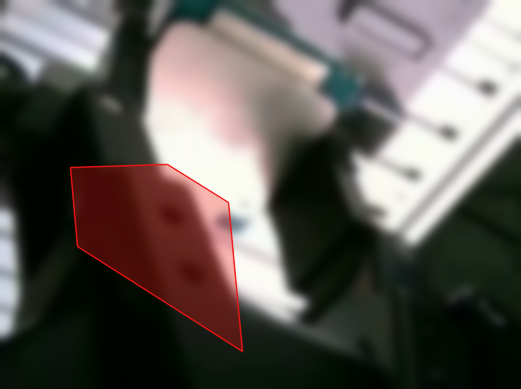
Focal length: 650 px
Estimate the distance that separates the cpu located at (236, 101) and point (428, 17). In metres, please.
0.295
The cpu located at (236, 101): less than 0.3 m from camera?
Yes.
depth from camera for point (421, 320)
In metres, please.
0.099
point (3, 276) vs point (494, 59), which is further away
point (3, 276)
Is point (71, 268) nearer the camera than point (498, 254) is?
Yes.
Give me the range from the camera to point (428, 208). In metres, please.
0.508
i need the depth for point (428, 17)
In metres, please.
0.409
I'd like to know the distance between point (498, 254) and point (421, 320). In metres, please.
1.648
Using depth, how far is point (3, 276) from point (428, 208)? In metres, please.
0.341
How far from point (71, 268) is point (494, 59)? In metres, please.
0.404
